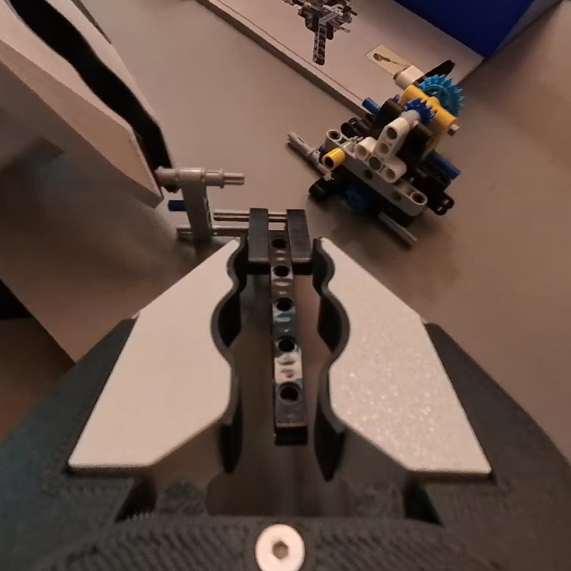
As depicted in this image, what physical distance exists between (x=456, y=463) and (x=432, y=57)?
0.296 m

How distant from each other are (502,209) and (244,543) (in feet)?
0.757

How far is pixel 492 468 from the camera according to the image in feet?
0.212

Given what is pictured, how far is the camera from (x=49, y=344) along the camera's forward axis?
7.89 inches

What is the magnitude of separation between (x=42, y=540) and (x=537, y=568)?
6.6cm

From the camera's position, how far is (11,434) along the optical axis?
68 mm

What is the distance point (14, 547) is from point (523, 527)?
0.070m

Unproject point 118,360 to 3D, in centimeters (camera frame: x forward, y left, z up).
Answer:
(8.2, 3.5, -1.5)

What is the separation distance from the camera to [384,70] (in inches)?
10.22

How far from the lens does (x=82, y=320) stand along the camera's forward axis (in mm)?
152

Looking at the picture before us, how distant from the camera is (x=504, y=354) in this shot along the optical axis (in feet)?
0.602

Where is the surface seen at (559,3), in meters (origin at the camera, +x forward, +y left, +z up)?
(0.367, -0.255, 0.263)

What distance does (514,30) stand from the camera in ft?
0.927

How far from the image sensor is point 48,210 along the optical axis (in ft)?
0.556

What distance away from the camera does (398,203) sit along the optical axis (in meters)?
0.175

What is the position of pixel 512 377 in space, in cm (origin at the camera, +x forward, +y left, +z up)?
(17.9, -10.1, -4.1)

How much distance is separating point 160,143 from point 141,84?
9.2cm
